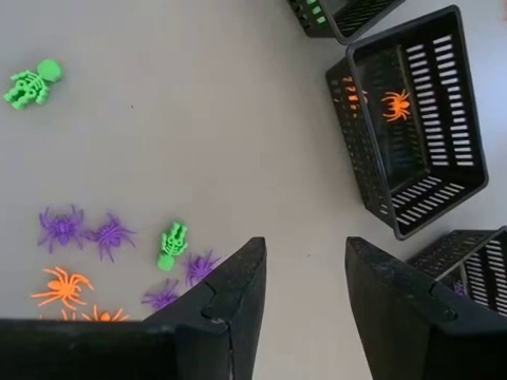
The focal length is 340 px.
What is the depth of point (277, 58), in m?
0.264
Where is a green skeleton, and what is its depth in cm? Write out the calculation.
Location: (29, 90)
Endpoints: (6, 101), (61, 72)
Span in pixels = √((61 − 6)² + (101 − 72)²) = 62 px
Actual span ≈ 3.5 cm
Distance = focal length × actual span ÷ span in pixels = 340 × 3.5 ÷ 62 = 19.2 cm
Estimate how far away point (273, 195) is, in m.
0.282
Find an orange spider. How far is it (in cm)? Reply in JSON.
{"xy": [66, 289], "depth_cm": 23.0}
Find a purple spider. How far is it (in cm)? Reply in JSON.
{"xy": [61, 228], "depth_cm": 22.4}
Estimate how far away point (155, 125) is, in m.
0.237
